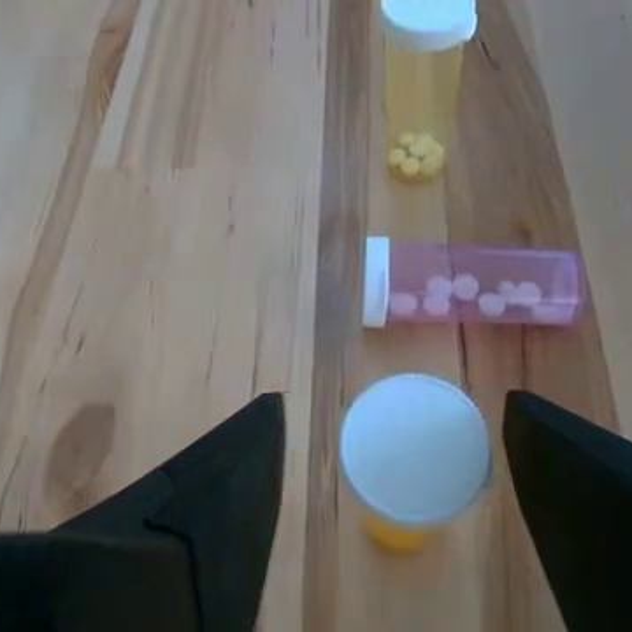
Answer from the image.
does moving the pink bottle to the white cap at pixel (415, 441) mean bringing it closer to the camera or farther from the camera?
closer
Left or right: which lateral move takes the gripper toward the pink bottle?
right
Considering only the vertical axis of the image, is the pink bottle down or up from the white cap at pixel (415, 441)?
up
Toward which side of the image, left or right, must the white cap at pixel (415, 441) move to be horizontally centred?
left
